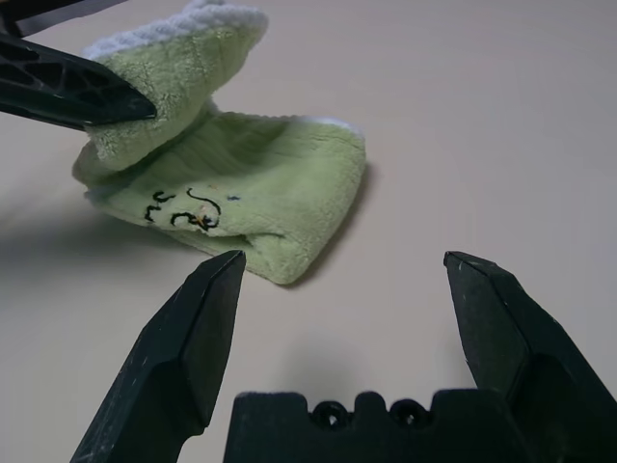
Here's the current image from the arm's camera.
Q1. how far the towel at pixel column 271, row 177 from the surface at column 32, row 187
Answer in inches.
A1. I'd say 7.9 inches.

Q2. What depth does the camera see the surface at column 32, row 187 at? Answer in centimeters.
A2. About 29.2 centimeters from the camera.

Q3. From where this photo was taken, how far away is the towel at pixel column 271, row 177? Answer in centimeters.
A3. Close to 22.8 centimeters.

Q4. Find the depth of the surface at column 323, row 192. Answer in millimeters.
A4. I'd say 216 millimeters.

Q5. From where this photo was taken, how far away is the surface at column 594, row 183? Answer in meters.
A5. I'd estimate 0.251 meters.

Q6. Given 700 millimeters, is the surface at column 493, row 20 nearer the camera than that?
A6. yes

